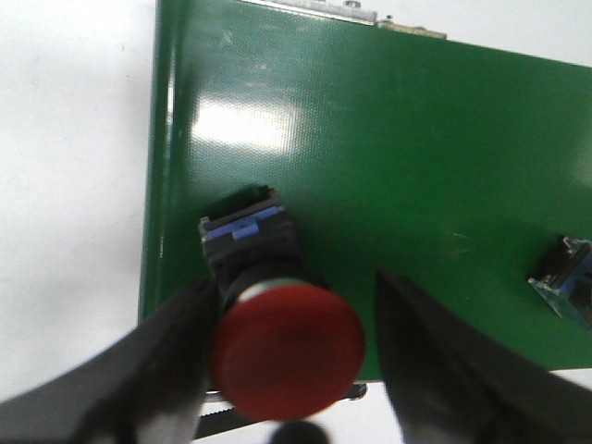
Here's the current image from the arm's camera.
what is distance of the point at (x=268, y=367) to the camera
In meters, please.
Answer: about 0.101 meters
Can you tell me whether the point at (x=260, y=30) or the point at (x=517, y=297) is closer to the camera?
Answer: the point at (x=260, y=30)
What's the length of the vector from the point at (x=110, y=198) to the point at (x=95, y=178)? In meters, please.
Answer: about 0.012 meters
